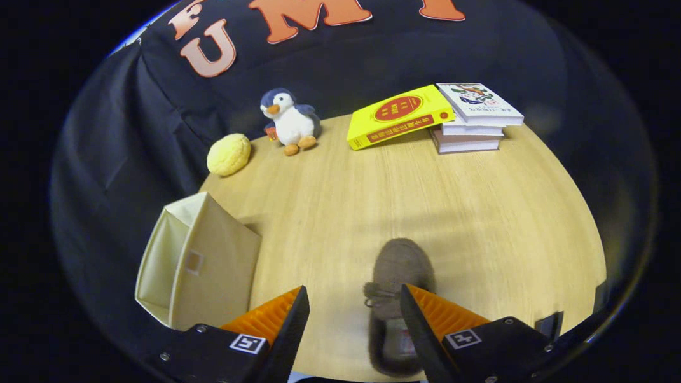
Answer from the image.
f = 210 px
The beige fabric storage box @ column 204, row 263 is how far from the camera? Around 25.5 centimetres
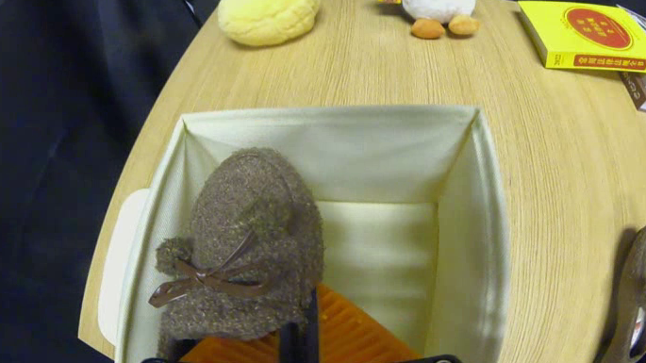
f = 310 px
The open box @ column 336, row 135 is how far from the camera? Around 19.8 centimetres
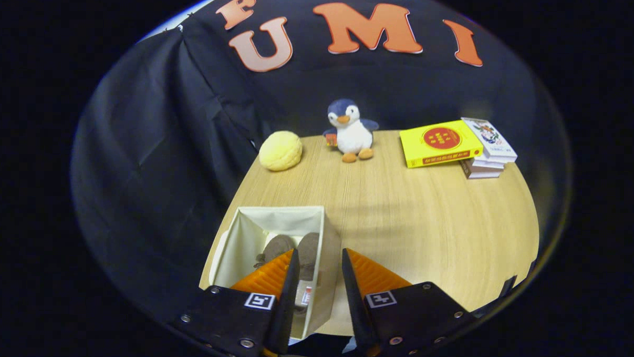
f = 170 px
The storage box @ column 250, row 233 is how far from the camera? Around 37.3 centimetres
